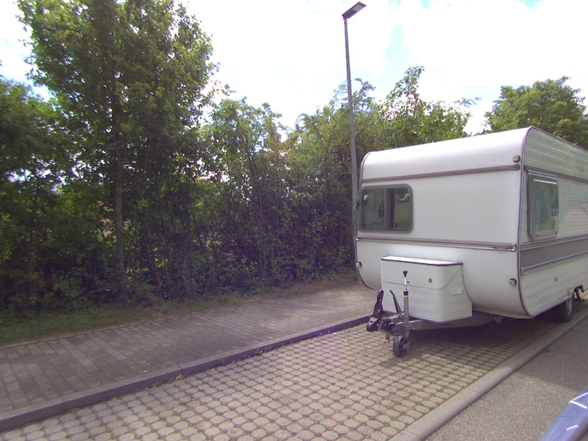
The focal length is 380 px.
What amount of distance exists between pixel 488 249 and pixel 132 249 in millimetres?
5963

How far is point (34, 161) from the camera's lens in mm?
5841

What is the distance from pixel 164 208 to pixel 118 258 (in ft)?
4.26

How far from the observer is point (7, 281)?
18.4ft

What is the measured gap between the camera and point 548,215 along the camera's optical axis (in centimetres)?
483

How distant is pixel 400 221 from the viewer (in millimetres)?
5221

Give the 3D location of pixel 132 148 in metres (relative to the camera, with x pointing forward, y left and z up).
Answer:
(6.66, 2.87, 1.24)

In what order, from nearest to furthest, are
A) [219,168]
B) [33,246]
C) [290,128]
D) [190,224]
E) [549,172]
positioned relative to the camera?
[549,172]
[33,246]
[219,168]
[190,224]
[290,128]

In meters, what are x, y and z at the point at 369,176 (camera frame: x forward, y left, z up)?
(5.51, -1.07, 0.61)

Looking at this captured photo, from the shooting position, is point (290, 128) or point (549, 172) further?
point (290, 128)

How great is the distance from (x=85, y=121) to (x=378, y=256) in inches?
227

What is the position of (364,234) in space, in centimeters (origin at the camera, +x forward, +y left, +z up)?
(550, -100, -20)

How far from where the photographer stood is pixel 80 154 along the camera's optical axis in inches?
260

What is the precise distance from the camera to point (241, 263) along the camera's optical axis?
749 cm

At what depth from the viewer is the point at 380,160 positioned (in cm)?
550

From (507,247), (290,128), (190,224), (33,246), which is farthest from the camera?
(290,128)

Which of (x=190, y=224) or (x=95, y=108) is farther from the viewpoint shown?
(x=190, y=224)

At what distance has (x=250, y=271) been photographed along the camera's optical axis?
7650 mm

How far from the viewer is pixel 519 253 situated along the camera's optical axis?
13.4 ft

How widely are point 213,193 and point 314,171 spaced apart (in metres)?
2.65

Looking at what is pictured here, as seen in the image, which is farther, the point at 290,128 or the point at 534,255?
the point at 290,128

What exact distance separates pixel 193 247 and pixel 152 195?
1.29 m

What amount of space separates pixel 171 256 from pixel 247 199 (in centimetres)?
274
